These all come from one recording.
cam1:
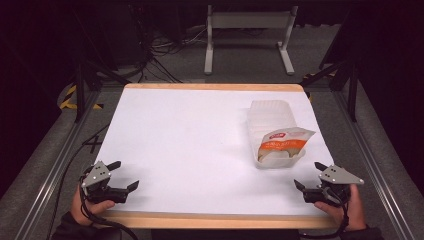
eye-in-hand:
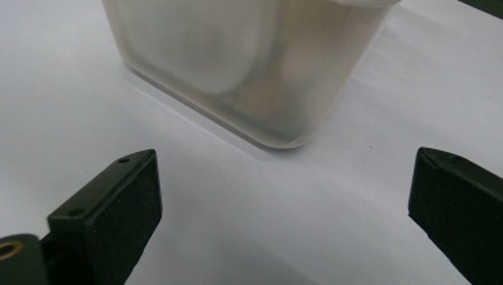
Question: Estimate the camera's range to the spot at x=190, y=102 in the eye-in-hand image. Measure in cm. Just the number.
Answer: 16.9

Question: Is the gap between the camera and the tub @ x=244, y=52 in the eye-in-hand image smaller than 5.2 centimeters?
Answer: no

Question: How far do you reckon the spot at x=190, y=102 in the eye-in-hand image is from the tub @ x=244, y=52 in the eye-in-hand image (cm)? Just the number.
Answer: 5.9

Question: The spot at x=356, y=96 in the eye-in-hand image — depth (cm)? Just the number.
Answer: 20.7

